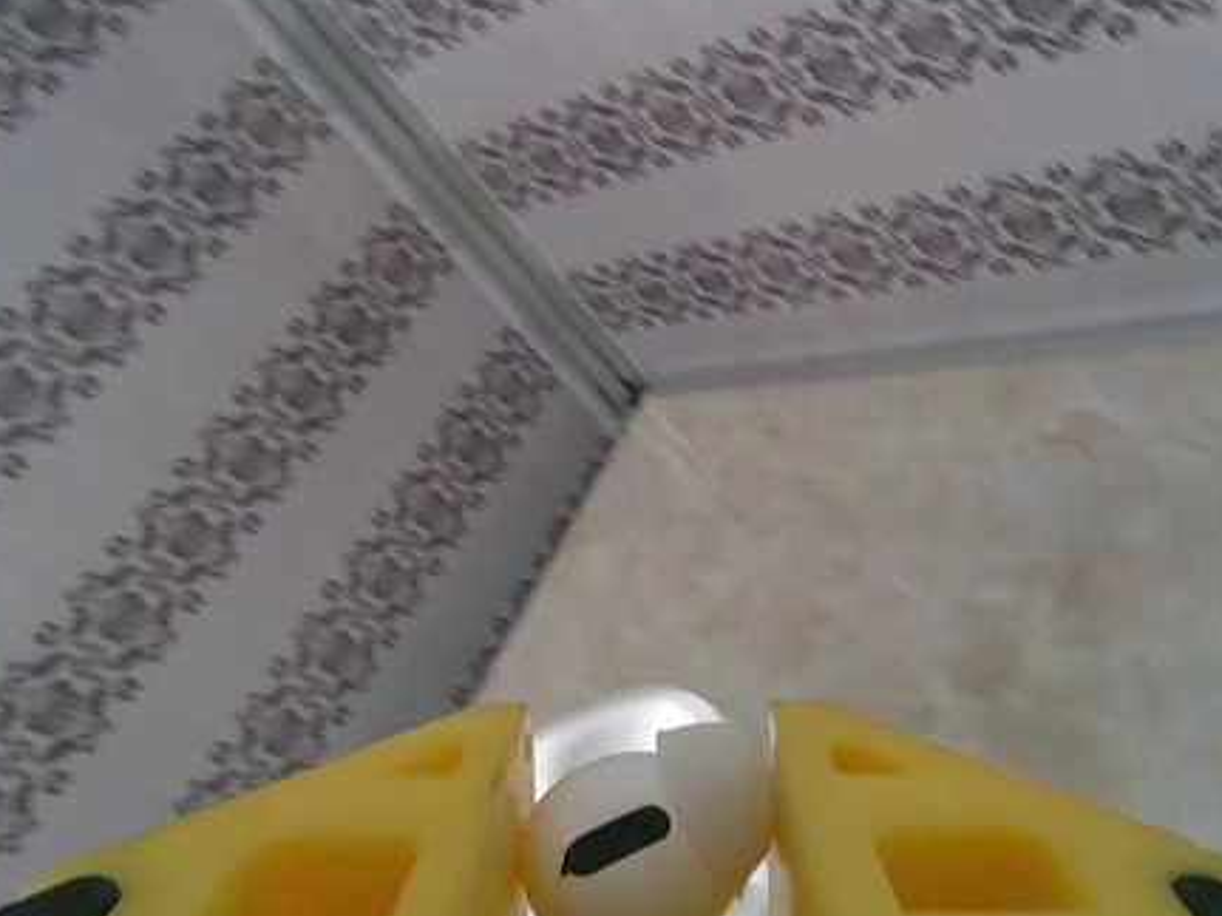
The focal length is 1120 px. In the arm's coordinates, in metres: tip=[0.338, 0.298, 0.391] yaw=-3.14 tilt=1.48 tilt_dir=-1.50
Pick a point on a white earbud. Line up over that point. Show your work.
White earbud: pixel (639, 838)
Going straight down, the gripper lands at: (651, 759)
Offset right in the image ≈ -0.001 m
Offset up in the image ≈ -0.008 m
Image right, in the arm's axes = (cos(yaw), sin(yaw)) = (cos(-3.14), sin(-3.14)) = (-1.000, -0.002)
Image up, in the arm's axes = (-sin(yaw), cos(yaw)) = (0.002, -1.000)
Move = offset right × image right + offset up × image up = -0.001 × (-1.000, -0.002) + (-0.008) × (0.002, -1.000) = (0.001, 0.008) m
New position = tip + move = (0.338, 0.298) + (0.001, 0.008) = (0.339, 0.306) m
Length of the move = √(0.001² + 0.008²) = 0.008 m
Lined up before the move (within 0.02 m)? 0.008 < 0.02, so yes
